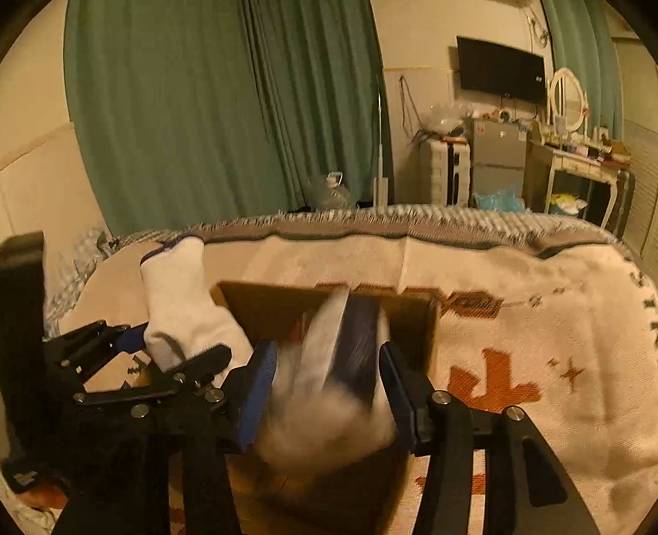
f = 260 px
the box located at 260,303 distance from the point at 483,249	345 millimeters
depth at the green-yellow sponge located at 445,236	not found
